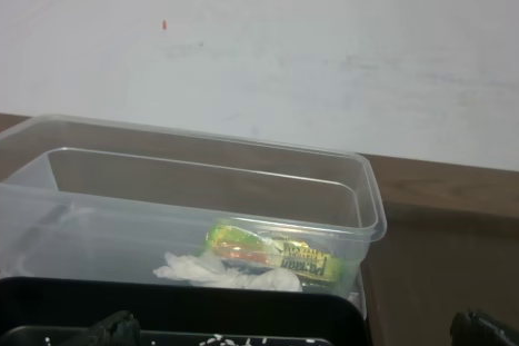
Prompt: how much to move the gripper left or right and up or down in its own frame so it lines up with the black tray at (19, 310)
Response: left 20.1cm; down 11.5cm

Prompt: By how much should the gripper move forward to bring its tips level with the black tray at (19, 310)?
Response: 12.8cm

